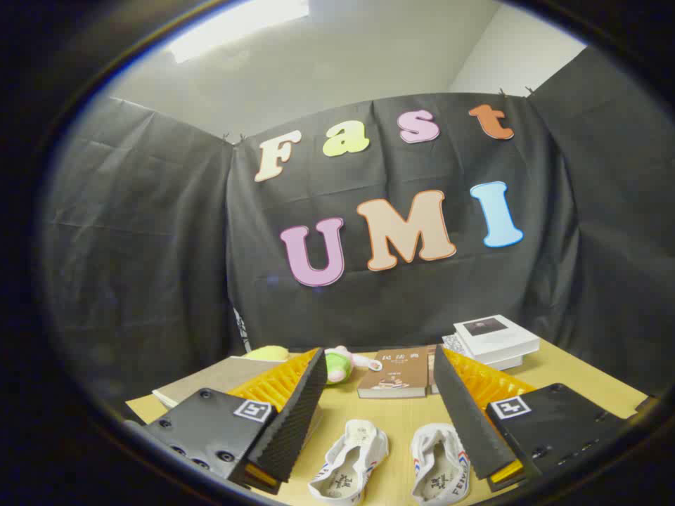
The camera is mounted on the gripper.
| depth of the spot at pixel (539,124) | 0.660 meters |
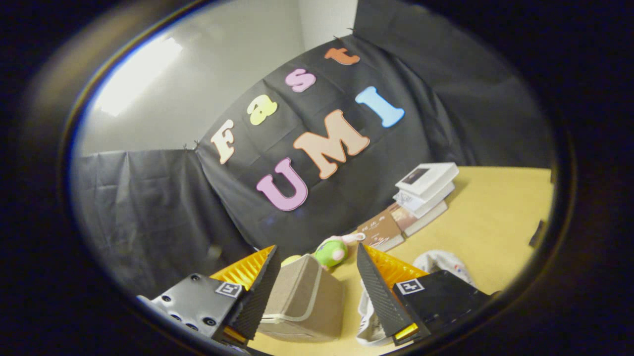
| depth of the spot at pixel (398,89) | 0.754 meters |
